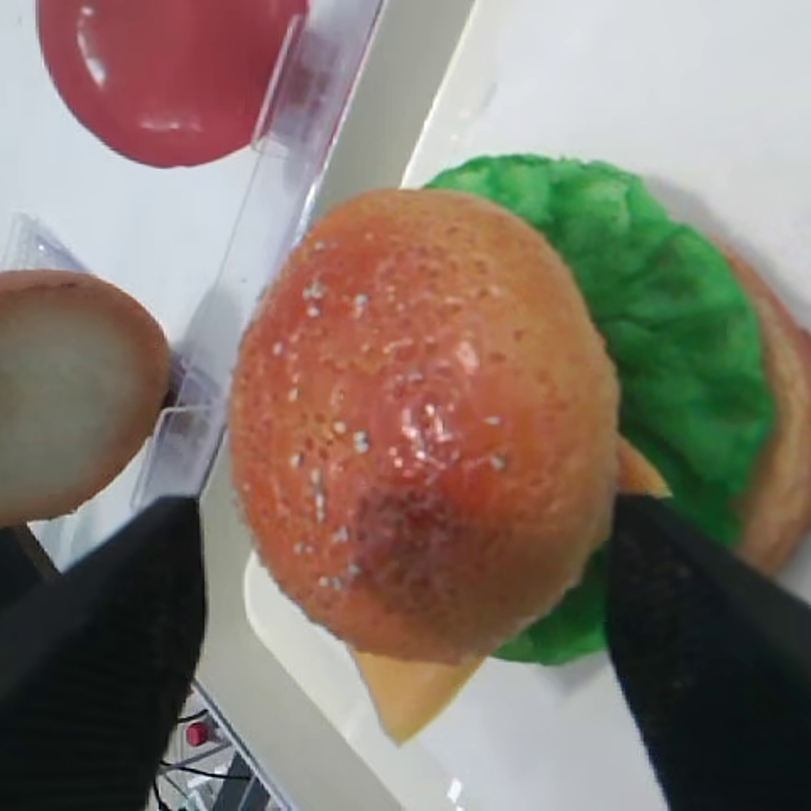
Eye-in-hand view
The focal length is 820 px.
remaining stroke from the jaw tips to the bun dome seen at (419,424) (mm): 7
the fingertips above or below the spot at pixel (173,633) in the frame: above
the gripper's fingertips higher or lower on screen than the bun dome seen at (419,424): lower
